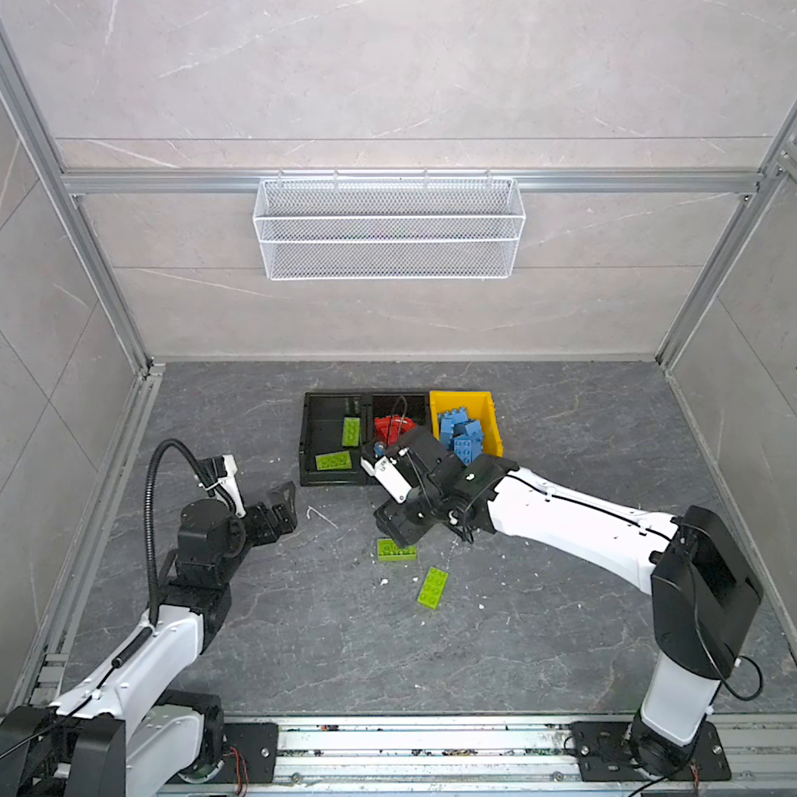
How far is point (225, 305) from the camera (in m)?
1.145
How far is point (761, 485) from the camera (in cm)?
99.3
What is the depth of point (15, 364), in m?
0.856
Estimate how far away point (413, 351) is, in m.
1.261
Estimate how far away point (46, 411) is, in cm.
92.6
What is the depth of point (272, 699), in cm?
79.8
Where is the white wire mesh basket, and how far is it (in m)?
(320, 239), 1.025 m
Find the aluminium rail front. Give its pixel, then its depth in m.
(427, 774), 0.741 m
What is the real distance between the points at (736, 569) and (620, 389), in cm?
74.5
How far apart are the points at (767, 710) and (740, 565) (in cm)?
47.5
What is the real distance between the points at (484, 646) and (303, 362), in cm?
69.6
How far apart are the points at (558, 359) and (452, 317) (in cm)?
26.2
